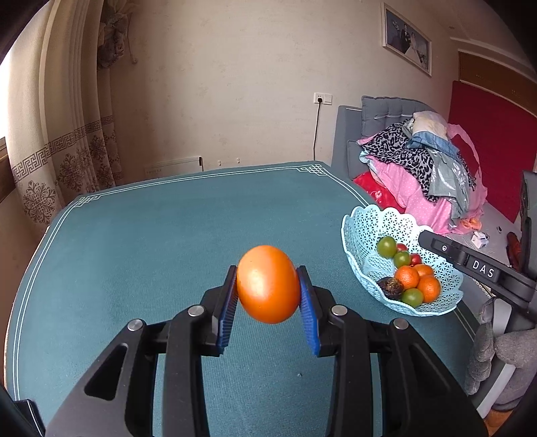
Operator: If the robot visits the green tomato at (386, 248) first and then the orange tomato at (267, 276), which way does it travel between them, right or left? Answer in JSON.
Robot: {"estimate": "left"}
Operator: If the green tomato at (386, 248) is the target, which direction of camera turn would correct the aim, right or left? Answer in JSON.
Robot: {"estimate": "right"}
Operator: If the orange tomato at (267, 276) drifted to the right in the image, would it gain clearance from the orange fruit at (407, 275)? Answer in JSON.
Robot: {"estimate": "no"}
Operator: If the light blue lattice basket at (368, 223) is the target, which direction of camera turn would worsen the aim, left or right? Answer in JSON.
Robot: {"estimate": "left"}
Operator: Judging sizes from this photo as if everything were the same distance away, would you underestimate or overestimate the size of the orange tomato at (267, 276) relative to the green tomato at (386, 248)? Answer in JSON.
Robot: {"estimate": "overestimate"}
